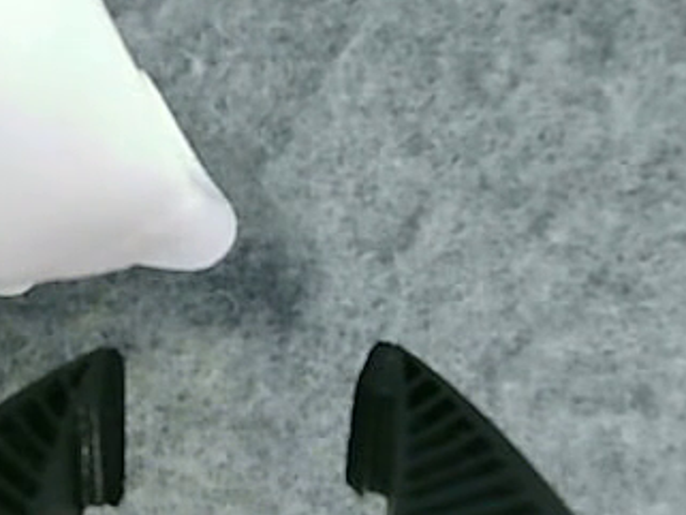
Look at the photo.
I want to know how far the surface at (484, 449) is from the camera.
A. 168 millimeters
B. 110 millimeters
B.
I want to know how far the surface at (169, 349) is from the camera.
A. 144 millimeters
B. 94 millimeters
A.
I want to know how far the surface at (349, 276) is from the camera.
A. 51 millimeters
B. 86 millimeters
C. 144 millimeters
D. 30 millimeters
C.
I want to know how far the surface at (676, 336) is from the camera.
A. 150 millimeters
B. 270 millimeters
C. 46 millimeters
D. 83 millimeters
A.
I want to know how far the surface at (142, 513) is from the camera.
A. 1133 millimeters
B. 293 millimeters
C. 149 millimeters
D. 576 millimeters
C.
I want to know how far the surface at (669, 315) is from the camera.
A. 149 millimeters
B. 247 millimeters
A.
